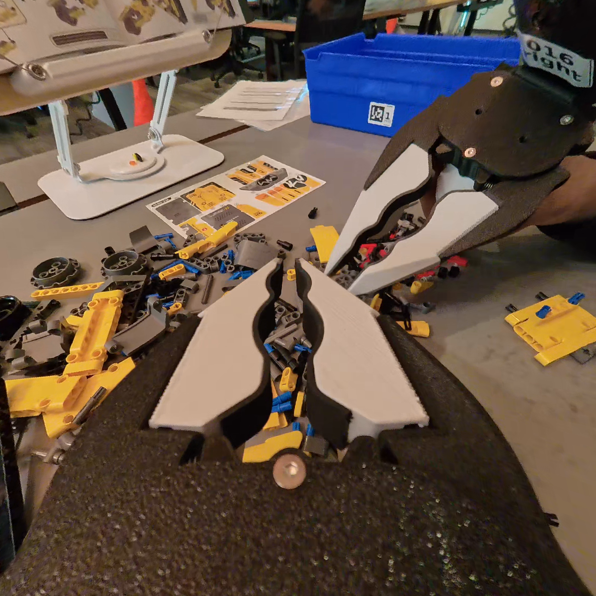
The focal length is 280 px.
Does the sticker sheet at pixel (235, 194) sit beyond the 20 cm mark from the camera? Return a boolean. True
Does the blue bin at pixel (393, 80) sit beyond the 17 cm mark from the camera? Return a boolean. True
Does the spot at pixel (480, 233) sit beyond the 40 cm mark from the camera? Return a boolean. False
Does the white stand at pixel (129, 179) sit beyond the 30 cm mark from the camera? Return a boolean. True
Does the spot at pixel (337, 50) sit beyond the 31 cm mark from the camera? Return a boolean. True
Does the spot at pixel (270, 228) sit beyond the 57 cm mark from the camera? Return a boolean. False
